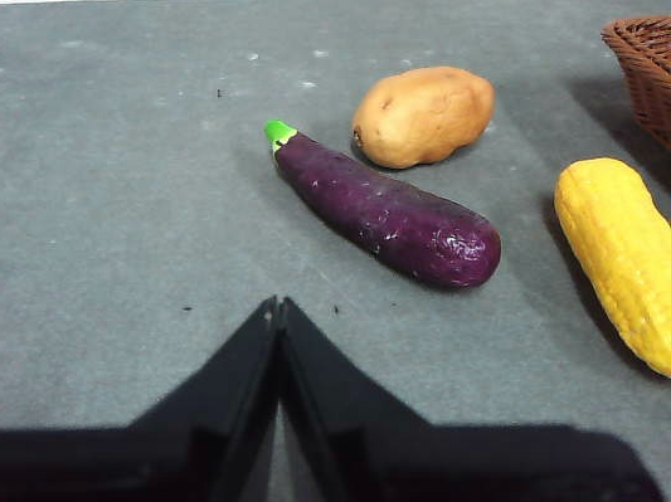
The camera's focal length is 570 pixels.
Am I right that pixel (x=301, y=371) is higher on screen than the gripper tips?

no

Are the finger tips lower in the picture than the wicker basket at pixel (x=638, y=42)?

yes

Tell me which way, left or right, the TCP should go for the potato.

right

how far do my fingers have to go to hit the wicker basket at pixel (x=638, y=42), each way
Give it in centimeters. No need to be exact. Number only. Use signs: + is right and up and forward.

(24, 4, 27)

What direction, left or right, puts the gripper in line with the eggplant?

right

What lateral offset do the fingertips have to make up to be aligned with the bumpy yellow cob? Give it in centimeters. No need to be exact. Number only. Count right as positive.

16

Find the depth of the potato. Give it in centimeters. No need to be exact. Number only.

35

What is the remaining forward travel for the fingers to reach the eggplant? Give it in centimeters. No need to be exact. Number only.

13

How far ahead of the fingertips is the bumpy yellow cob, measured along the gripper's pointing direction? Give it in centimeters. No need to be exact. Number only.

13

